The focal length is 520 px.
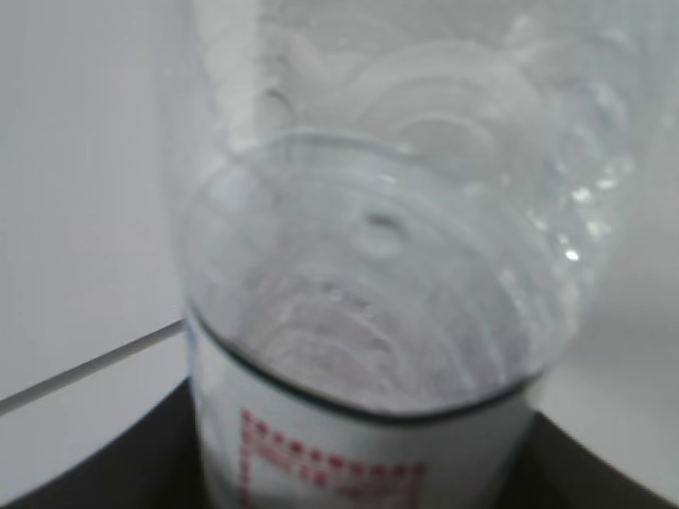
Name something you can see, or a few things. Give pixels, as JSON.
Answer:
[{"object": "clear bottle", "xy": [372, 287]}]

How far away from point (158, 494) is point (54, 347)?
25.8 cm

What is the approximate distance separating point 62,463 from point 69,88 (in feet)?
0.691

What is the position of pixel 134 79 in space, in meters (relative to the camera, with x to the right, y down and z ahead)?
(-0.126, -0.097, 0.323)

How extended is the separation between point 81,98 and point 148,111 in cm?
3.8

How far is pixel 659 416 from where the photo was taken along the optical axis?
0.199 meters

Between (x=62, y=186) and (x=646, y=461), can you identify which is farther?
(x=62, y=186)

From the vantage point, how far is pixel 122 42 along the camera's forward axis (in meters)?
0.320

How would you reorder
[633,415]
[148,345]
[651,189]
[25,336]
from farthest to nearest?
[148,345]
[25,336]
[633,415]
[651,189]

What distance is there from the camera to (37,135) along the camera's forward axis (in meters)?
0.289

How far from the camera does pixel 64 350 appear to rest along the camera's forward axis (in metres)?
0.292

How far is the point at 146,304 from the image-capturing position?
0.320 m

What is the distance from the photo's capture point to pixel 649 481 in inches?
8.31

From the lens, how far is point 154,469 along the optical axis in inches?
2.89

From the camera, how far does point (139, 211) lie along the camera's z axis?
12.60 inches

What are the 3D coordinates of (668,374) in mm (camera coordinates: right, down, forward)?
(120, 50, 192)

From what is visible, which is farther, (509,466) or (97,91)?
(97,91)
